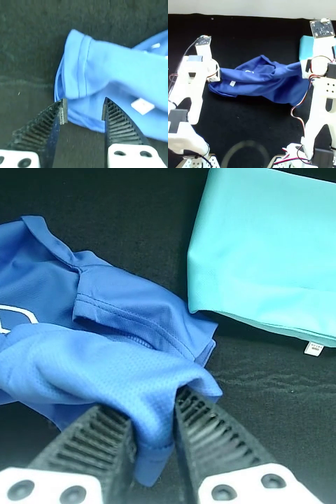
distance from camera to pixel <311, 227> in centimeters? Reply in plain English. -> 28.6 centimetres or so.
Please tell me the depth of pixel <91, 447> as seen from the camera. [centimeters] Reply in plain English. -> Looks like 9.0 centimetres.
How far is pixel <3, 440> from where the picture was taken in centimeters? Reply in plain English. -> About 25.9 centimetres.
